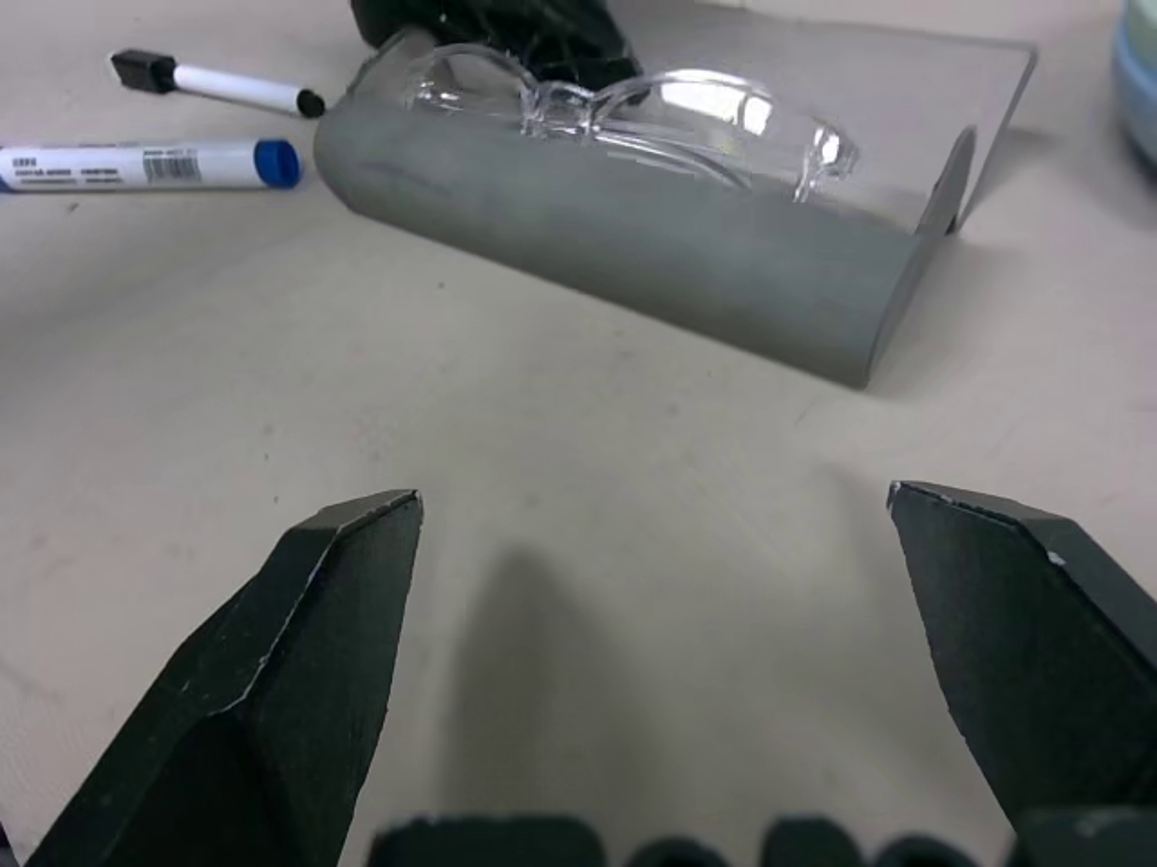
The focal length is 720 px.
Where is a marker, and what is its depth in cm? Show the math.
Pixel: (263, 163)
Edges: (150, 145), (151, 188)
Size in the image = √((151 - 150)² + (188 - 145)²) = 43 px
Actual size ≈ 1.2 cm
Distance from the camera = focal length · actual size / size in the image = 720 · 1.2 / 43 = 20.1 cm
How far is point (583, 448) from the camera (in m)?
0.138
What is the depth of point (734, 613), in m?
0.113
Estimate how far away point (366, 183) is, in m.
0.183
